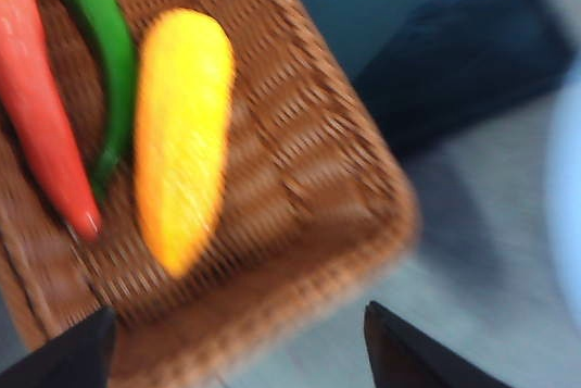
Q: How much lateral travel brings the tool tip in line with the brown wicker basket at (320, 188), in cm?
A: 4.6 cm right
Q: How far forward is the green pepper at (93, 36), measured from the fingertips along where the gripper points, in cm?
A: ~18.3 cm
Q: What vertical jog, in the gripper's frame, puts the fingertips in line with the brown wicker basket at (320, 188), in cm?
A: 2.5 cm down
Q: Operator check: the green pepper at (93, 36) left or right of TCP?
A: Left
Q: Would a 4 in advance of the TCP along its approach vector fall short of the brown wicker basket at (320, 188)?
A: Yep
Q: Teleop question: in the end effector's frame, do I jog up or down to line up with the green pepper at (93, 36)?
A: Up
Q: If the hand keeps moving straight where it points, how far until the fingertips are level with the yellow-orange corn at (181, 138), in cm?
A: ~13.5 cm
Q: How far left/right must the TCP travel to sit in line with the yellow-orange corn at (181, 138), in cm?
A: 3.1 cm left
